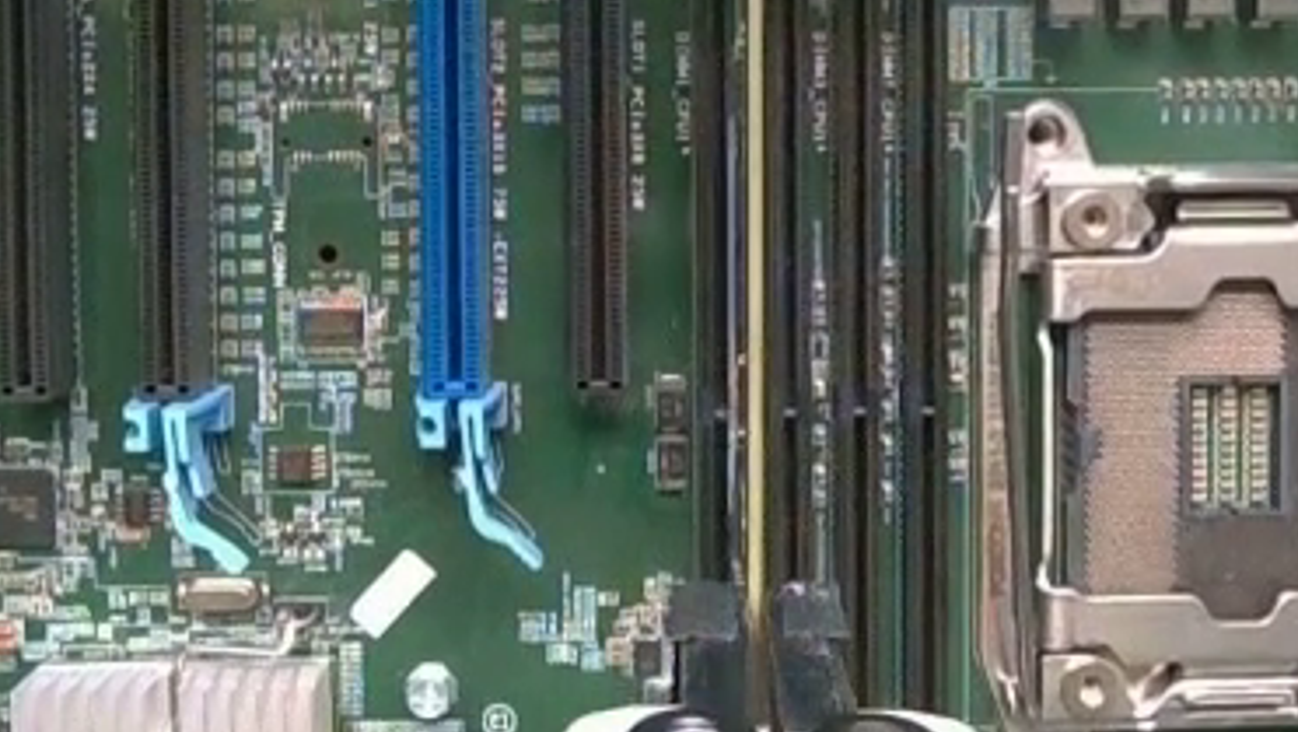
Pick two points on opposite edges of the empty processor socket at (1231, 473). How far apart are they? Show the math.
Real span ≈ 8.3 cm
Edges: (1231, 169), (1231, 726)
Apparent span = 726 - 169 = 557 px
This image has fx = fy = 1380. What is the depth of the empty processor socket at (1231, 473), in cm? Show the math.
Distance = focal length · real span / apparent span = 1380 · 8.3 / 557 = 20.6 cm
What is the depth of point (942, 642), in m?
0.206
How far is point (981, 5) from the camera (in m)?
0.206
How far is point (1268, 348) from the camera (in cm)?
20.6
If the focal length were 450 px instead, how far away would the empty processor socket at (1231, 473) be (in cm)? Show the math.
Distance = focal length · real span / apparent span = 450 · 8.3 / 557 = 6.7 cm
